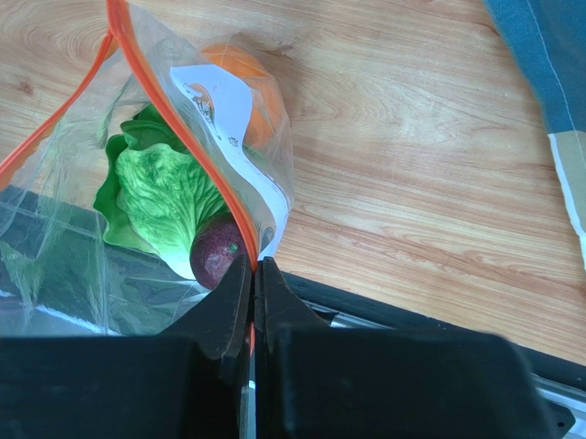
### Please report the distance between the lens and pixel (480, 211). (Unit: centimetres) Just the number.
35.4

### Quick one: depth of pixel (351, 174)? (Unit: centimetres) Just the number.
35.7

### When you look at this picture and think about how far things are from the camera, which would you say is nearer, pixel (259, 52) or pixel (415, 297)?
pixel (259, 52)

